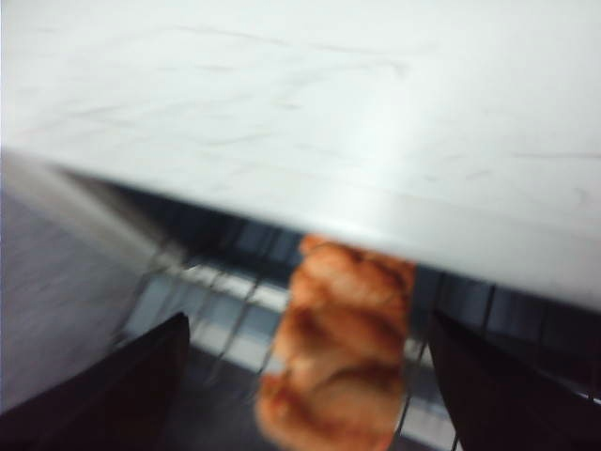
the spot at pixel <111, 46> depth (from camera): 13.9 cm
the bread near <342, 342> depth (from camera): 16.3 cm
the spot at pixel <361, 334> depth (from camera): 16.4 cm
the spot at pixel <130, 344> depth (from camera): 10.1 cm
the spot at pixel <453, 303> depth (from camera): 25.3 cm
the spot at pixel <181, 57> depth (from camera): 12.7 cm
